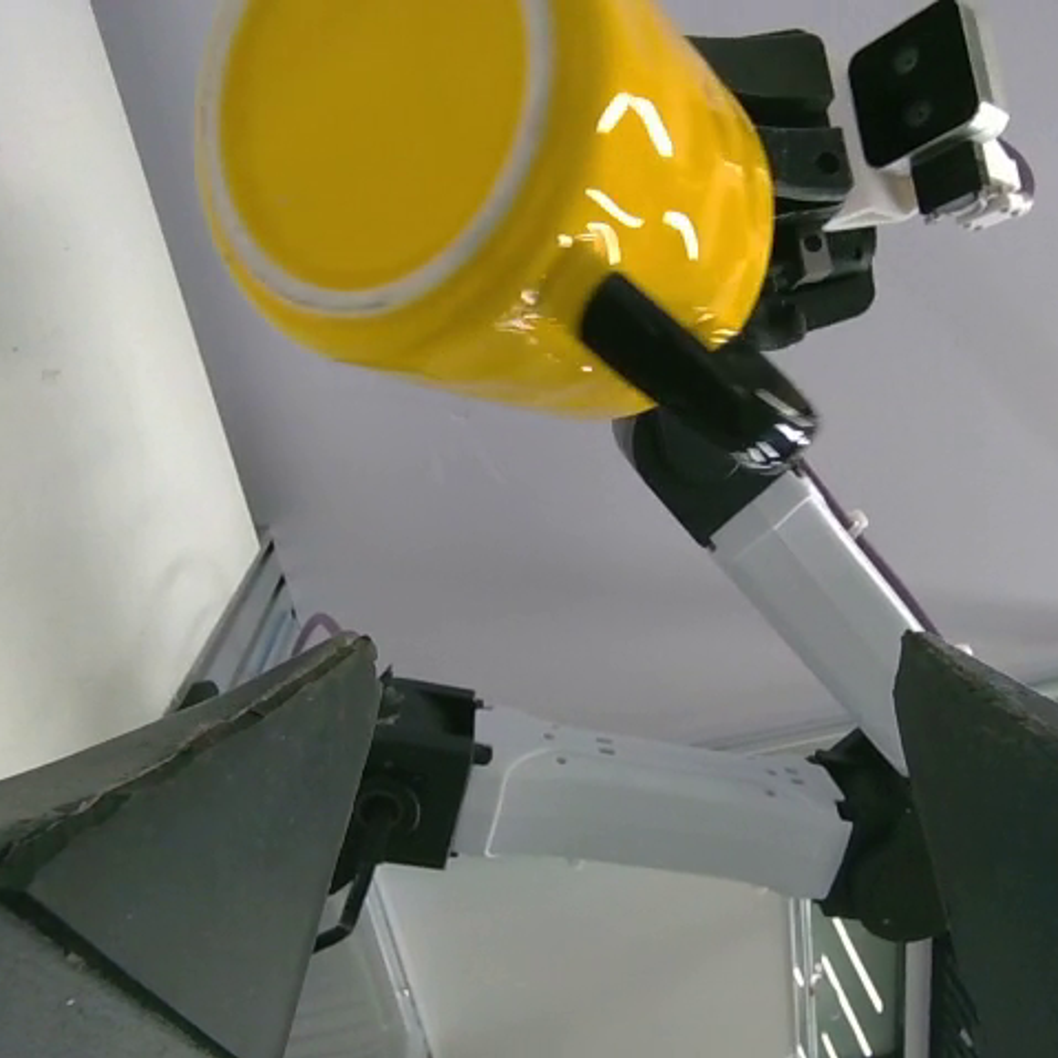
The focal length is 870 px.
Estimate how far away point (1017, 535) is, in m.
0.758
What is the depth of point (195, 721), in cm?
9.9
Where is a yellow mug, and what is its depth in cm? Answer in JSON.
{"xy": [431, 175], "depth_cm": 12.9}
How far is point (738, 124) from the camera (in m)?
0.173
